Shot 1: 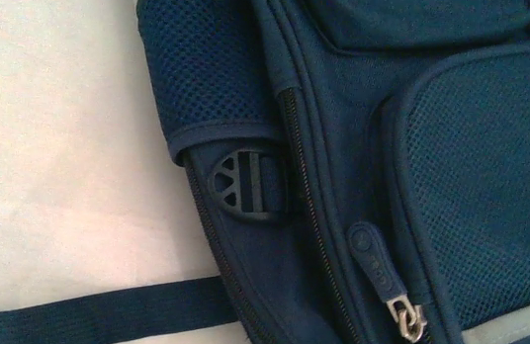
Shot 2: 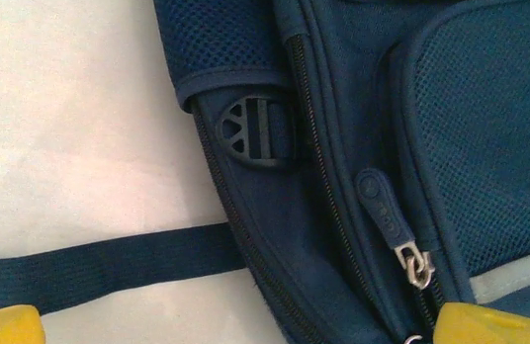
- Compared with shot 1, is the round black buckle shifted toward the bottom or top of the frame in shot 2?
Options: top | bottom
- top
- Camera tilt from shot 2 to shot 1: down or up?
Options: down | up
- up
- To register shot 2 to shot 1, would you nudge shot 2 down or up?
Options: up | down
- down
